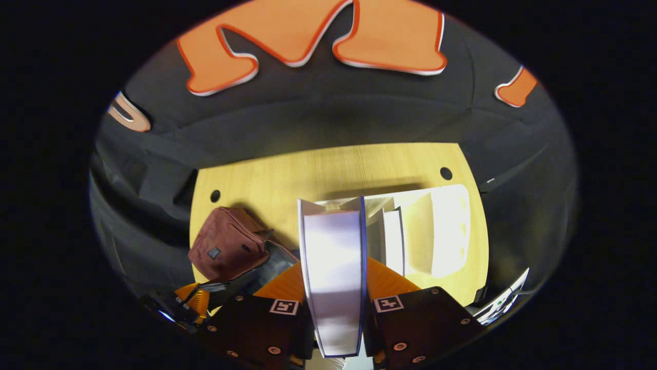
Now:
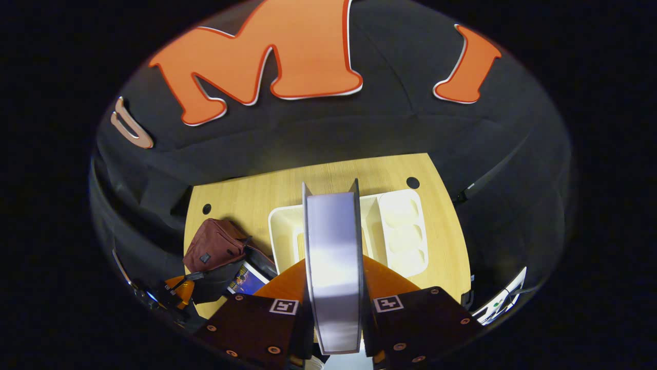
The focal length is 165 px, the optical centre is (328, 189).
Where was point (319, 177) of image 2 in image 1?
[348, 160]
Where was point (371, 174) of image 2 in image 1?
[406, 162]
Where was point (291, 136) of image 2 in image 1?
[336, 113]
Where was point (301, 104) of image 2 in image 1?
[365, 73]
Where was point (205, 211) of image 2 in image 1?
[214, 199]
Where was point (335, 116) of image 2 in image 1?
[398, 95]
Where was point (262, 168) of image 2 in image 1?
[286, 149]
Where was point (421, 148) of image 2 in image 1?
[454, 138]
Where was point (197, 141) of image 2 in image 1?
[207, 115]
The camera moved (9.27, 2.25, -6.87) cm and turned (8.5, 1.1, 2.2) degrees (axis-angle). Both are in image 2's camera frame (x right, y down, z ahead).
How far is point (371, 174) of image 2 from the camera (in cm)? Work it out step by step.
In image 1: (406, 162)
Lens distortion: too large to triangulate
Depth ≈ 60.6 cm
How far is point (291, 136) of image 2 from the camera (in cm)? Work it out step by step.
In image 1: (336, 113)
Lens distortion: too large to triangulate
Depth ≈ 37.0 cm
